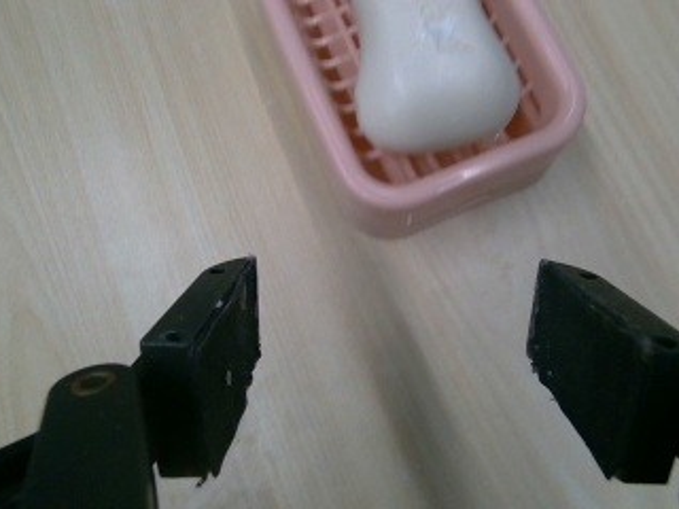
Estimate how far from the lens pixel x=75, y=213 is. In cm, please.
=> 17.9 centimetres
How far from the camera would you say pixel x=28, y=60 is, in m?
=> 0.192 metres
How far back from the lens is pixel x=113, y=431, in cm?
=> 5.7 centimetres
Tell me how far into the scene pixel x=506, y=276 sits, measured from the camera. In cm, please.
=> 16.6 centimetres
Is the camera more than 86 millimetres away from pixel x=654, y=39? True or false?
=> True
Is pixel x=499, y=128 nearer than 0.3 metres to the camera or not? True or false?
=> True
